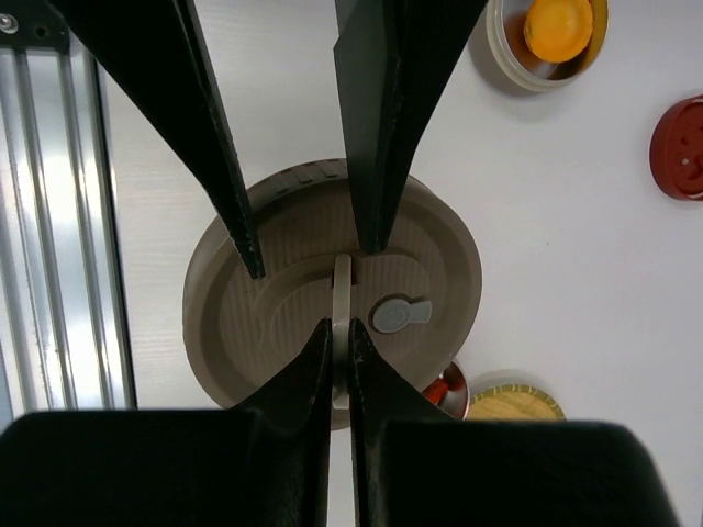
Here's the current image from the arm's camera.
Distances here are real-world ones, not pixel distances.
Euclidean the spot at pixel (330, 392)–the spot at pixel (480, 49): 416 mm
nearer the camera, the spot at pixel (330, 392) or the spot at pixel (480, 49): the spot at pixel (330, 392)
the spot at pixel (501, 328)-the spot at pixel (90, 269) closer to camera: the spot at pixel (90, 269)
